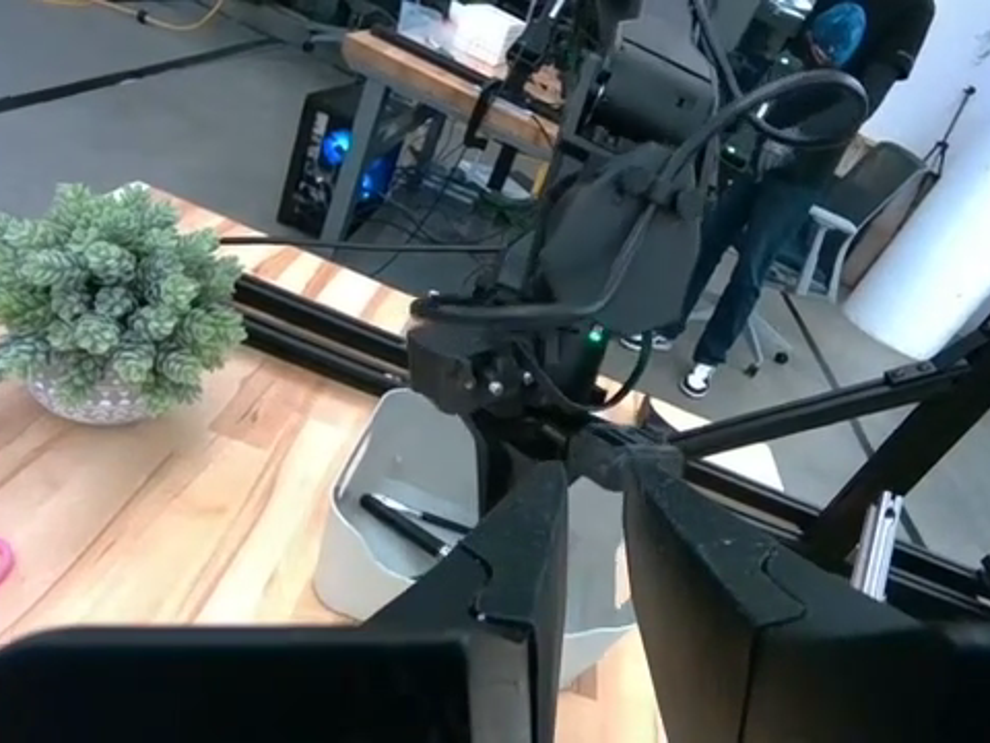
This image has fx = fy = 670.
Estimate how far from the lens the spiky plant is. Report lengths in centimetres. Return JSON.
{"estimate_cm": 37.5}
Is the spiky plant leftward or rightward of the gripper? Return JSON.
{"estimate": "left"}
